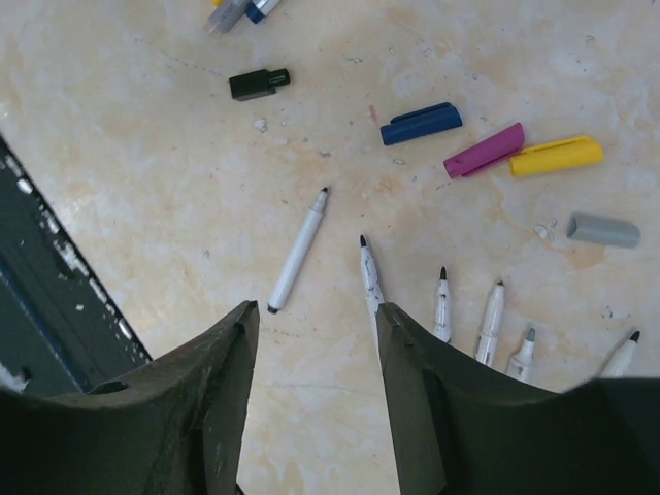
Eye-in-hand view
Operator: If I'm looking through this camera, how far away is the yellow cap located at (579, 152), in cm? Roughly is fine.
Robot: 20
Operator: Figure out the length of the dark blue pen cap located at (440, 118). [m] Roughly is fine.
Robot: 0.04
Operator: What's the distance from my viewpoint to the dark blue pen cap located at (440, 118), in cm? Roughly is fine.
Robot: 21
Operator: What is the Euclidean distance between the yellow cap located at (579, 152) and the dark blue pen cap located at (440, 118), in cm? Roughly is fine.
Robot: 7
